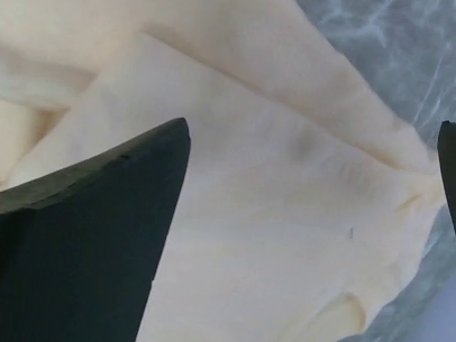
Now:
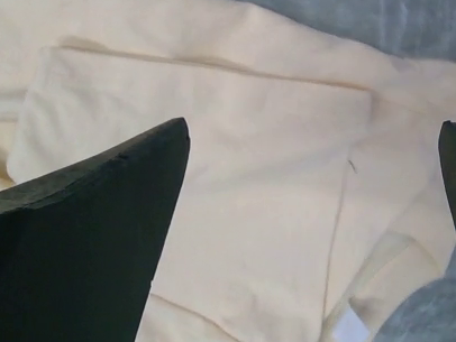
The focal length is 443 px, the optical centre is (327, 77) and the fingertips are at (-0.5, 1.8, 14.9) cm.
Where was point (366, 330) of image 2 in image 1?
out of view
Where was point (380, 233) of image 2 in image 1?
[337, 290]
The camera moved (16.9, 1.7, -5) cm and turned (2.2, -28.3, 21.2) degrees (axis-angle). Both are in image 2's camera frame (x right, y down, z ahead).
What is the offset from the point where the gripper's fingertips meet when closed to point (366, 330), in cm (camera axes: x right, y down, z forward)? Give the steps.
Match in image 1: out of view, so can't triangulate
Estimated depth: about 30.0 cm
Right of the camera: about 2.7 cm
Down from the camera: about 17.3 cm
From the fingertips = (right, down, depth) - fingertips = (2.7, 17.3, 30.0) - (-0.5, 1.8, 14.9) = (3.2, 15.5, 15.1) cm
Between the fingers? no
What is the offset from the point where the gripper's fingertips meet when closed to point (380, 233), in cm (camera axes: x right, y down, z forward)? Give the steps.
Match in image 1: (337, 290)
Lens distortion: small
Corrected for the turn = (337, 290) rotated by (-2.2, 28.3, -21.2) degrees = (682, 289)
Shift in x = 682 - 380 = 302 px
Pixels from centre = 682 - 327 = 355 px
Depth = (focal length * move right - pixels from centre * move ahead) / shift = (443 * 16.9 - 355 * (-5)) / 302 = (7486.7 - (-1775)) / 302 = 9261.7 / 302 = 30.7 cm
Right of the camera = (x - centre x) * depth / focal length = (380 - 327) * 30.7 / 443 = 3.7 cm
Down from the camera = (y - centre y) * depth / focal length = (233 - 77) * 30.7 / 443 = 10.8 cm
From the fingertips = (right, down, depth) - fingertips = (3.7, 10.8, 30.7) - (-0.5, 1.8, 14.9) = (4.2, 9.0, 15.8) cm
Between the fingers? no
